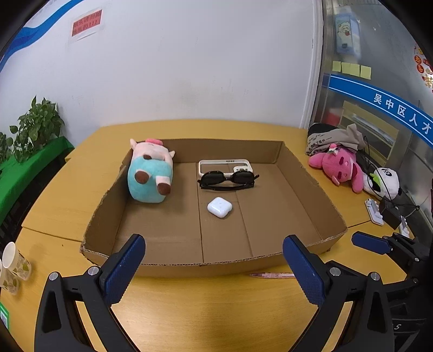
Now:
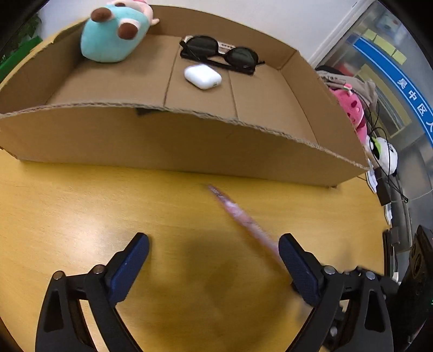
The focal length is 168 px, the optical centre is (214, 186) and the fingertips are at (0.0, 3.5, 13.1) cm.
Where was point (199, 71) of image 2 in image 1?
[216, 204]
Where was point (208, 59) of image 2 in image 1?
[220, 186]
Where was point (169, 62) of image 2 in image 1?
[195, 198]
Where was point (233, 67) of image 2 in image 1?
[238, 187]
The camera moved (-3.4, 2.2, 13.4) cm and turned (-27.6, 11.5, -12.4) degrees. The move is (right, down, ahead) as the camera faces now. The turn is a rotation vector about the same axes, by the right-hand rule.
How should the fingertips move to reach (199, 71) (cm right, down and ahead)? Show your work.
Same point in image 1: (216, 204)
Lens distortion: too large to triangulate
Depth ~ 17.9 cm
Right of the camera ~ -1.9 cm
Down from the camera ~ -15.0 cm
Offset = (right, down, depth) - fingertips = (-1.9, -15.0, 17.9) - (0.0, 3.5, 13.1) = (-1.9, -18.5, 4.8) cm
Between the fingers? no
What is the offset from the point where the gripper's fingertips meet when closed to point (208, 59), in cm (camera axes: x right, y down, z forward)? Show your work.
Same point in image 1: (220, 186)
Lens distortion: too large to triangulate
Depth ~ 22.0 cm
Right of the camera ~ -0.9 cm
Down from the camera ~ -21.1 cm
Offset = (right, down, depth) - fingertips = (-0.9, -21.1, 22.0) - (0.0, 3.5, 13.1) = (-0.9, -24.6, 8.9) cm
Between the fingers? no
